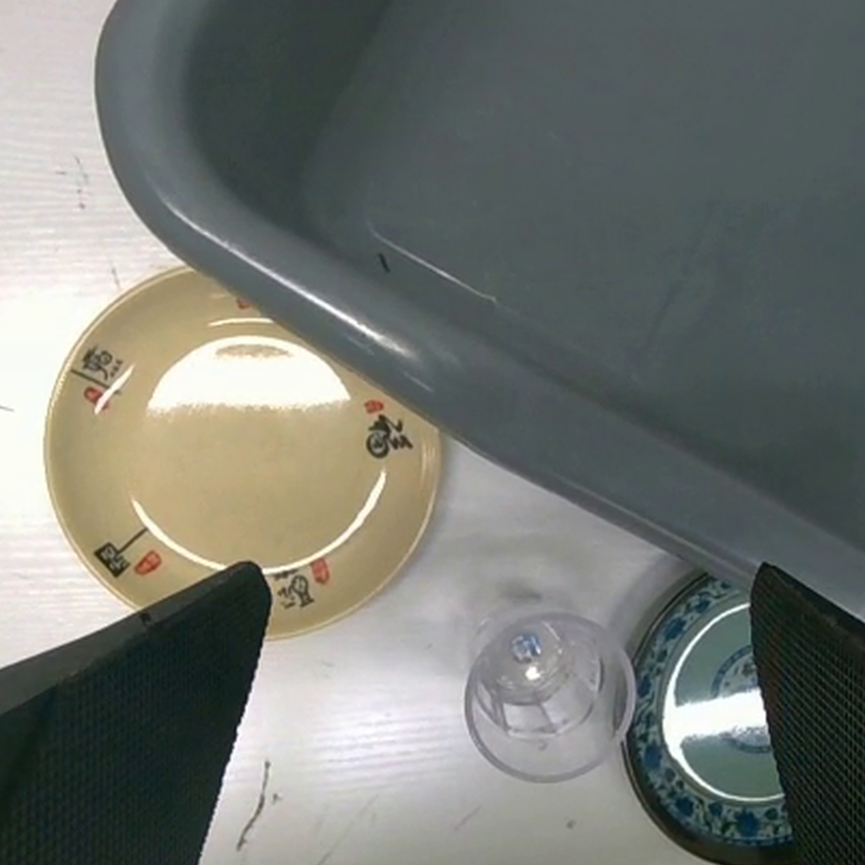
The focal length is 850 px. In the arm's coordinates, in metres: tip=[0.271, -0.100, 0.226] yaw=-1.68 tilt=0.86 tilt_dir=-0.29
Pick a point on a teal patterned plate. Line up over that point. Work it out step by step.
Teal patterned plate: at (721, 713)
Where the gripper would land: (425, 503)
Offset right in the picture ≈ 0.137 m
Offset up in the picture ≈ -0.100 m
Picture right, in the arm's axes = (cos(yaw), sin(yaw)) = (cos(-1.68), sin(-1.68)) = (-0.109, -0.994)
Picture up, in the arm's axes = (-sin(yaw), cos(yaw)) = (0.994, -0.109)
Move = offset right · picture right + offset up · picture up = 0.137 · (-0.109, -0.994) + (-0.100) · (0.994, -0.109) = (-0.114, -0.125) m
New position = tip + move = (0.271, -0.100) + (-0.114, -0.125) = (0.157, -0.225) m
Distance to move = √((-0.114)² + (-0.125)²) = 0.169 m
Lined up before the move (within 0.02 m)? 0.169 ≥ 0.02, so no
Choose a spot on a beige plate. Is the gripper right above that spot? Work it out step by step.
Beige plate: at (239, 450)
Where the gripper would land: (425, 503)
Offset right in the picture ≈ -0.075 m
Offset up in the picture ≈ 0.022 m
Picture right, in the arm's axes = (cos(yaw), sin(yaw)) = (cos(-1.68), sin(-1.68)) = (-0.109, -0.994)
Picture up, in the arm's axes = (-sin(yaw), cos(yaw)) = (0.994, -0.109)
Move = offset right · picture right + offset up · picture up = -0.075 · (-0.109, -0.994) + 0.022 · (0.994, -0.109) = (0.030, 0.072) m
New position = tip + move = (0.271, -0.100) + (0.030, 0.072) = (0.301, -0.028) m
Distance to move = √(0.030² + 0.072²) = 0.078 m
Lined up (within 0.02 m)? 0.078 ≥ 0.02, so no
